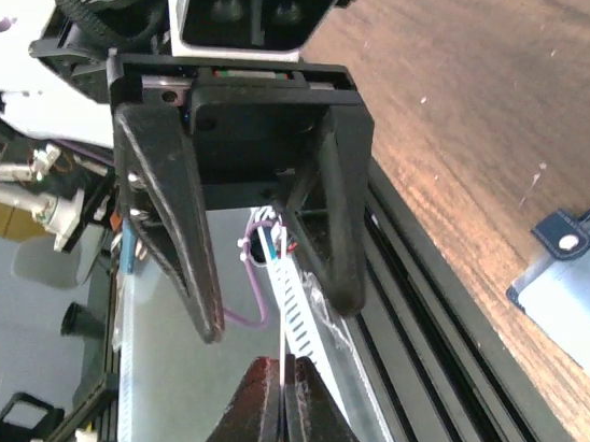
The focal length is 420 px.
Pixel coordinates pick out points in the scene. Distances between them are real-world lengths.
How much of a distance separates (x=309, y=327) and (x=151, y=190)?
291mm

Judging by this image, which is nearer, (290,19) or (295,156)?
(290,19)

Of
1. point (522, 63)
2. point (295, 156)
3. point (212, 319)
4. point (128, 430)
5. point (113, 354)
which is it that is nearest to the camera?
point (212, 319)

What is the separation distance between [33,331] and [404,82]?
9.302 ft

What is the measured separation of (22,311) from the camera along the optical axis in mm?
2517

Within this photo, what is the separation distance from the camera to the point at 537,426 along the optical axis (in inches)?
9.48

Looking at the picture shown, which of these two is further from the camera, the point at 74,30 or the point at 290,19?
the point at 74,30

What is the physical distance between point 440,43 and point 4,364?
2841 mm

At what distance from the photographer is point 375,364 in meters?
0.330

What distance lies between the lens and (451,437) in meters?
0.271

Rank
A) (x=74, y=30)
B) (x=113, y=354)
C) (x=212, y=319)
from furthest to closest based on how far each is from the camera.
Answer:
(x=113, y=354), (x=74, y=30), (x=212, y=319)

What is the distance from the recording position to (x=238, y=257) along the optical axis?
53.9 centimetres

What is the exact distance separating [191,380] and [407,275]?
32.3 centimetres

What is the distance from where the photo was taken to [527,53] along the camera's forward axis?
0.336 m

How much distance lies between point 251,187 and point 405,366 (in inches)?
7.81

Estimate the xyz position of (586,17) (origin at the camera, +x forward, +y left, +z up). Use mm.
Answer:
(311, -208, 146)

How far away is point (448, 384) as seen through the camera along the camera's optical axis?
0.284 metres

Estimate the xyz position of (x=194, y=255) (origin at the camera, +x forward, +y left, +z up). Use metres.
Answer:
(0.129, 0.031, -0.011)

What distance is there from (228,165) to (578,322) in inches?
8.12

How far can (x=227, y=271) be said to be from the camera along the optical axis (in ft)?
1.803

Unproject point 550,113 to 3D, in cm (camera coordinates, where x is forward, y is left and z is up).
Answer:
(30.4, -18.0, 7.6)

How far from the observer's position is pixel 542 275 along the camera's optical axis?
0.258 meters

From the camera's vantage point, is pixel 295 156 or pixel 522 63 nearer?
pixel 295 156
